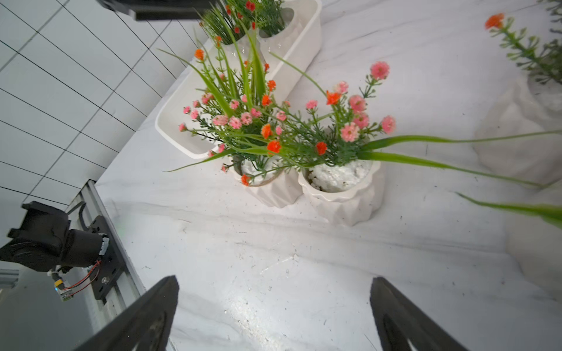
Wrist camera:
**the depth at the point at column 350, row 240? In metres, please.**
0.230 metres.

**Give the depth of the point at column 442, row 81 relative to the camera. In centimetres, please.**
26.3 centimetres.

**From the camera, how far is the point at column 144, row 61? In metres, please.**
0.616 metres.

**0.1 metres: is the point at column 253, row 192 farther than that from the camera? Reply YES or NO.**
YES.

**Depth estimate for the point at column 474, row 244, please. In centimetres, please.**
18.3 centimetres.

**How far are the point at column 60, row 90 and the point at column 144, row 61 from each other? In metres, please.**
0.224 metres.

